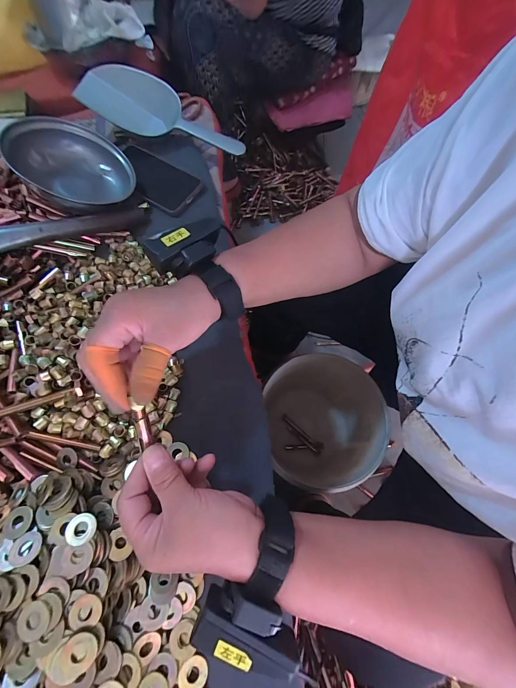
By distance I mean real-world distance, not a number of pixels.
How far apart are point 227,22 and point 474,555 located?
107.0cm

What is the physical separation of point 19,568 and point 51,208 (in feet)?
1.369

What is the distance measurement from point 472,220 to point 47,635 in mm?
454

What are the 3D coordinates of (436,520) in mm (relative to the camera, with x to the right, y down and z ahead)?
(234, 231, 356)

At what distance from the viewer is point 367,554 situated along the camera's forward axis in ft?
0.700

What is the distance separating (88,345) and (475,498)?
0.352m

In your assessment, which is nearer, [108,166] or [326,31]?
[108,166]

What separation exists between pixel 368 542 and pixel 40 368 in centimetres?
36.3

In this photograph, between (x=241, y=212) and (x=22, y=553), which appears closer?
(x=22, y=553)

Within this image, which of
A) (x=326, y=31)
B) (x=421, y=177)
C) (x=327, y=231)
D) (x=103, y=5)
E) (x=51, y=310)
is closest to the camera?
(x=421, y=177)

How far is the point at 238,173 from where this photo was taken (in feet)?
3.253

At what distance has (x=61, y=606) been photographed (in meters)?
0.219

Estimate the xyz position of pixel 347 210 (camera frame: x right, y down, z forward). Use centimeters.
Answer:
(9.9, -14.8, 30.0)

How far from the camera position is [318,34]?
30.92 inches

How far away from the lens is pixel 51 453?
0.956 ft

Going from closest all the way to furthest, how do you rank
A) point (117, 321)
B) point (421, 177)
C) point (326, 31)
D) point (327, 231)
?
point (117, 321), point (421, 177), point (327, 231), point (326, 31)

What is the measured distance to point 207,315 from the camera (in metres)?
0.243

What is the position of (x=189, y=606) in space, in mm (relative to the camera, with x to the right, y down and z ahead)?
(-63, 239, 247)

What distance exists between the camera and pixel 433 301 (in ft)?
0.821

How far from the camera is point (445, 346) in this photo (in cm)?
23.3

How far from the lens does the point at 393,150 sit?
2.064ft

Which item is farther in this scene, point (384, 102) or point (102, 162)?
point (384, 102)

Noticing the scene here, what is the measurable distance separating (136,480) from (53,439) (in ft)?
0.441
